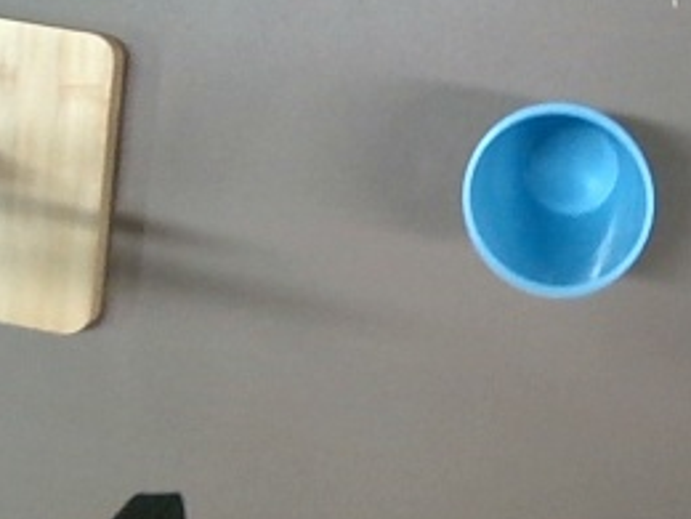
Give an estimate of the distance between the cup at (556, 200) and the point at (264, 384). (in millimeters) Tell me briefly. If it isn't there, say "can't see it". They're about 187 millimetres apart.
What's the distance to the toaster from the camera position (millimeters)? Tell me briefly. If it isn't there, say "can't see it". can't see it
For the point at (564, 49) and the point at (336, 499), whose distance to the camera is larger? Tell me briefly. I'd go with the point at (336, 499).
